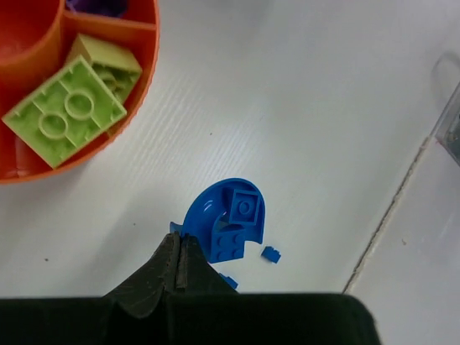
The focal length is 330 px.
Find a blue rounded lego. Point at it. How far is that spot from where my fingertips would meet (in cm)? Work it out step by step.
Where the fingertips would meet: pixel (182, 242), depth ≈ 14.9 cm
Blue rounded lego: pixel (228, 220), depth ≈ 15.0 cm
Ahead = object depth - fingertip depth = 15.0 - 14.9 = 0.1 cm
Right of the fingertips ≈ 2.1 cm
Down from the fingertips ≈ -1.0 cm
Distance = √(ahead² + right² + down²) = √(0.1² + 2.1² + (-1.0)²) = 2.3 cm
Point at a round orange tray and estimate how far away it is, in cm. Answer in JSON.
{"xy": [148, 63], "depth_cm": 16.4}
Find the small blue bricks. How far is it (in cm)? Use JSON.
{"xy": [269, 254], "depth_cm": 31.3}
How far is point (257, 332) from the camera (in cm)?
3.1
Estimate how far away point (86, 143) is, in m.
0.159
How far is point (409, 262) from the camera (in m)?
0.389
